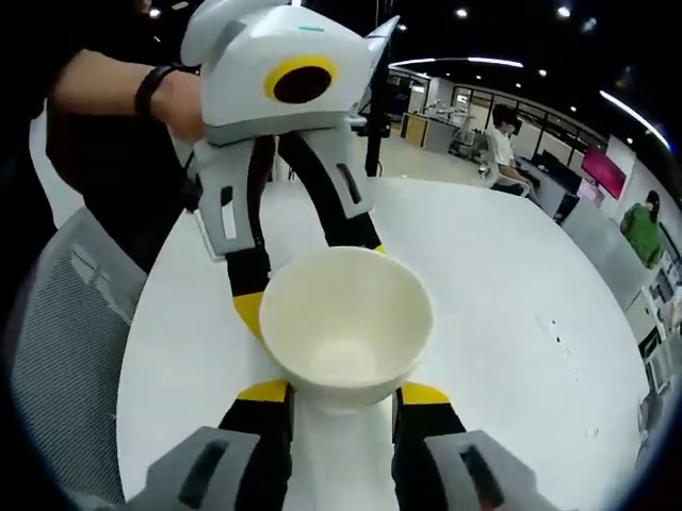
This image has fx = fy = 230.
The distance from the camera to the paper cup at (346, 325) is 112 millimetres.
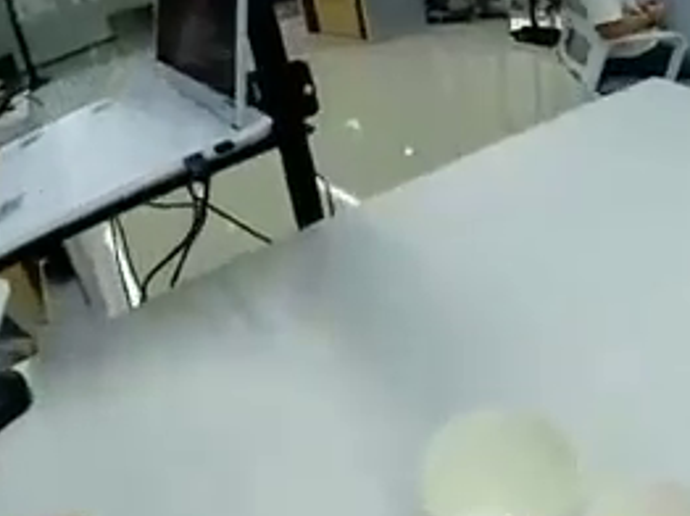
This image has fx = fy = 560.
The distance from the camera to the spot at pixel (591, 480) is 296 millimetres.
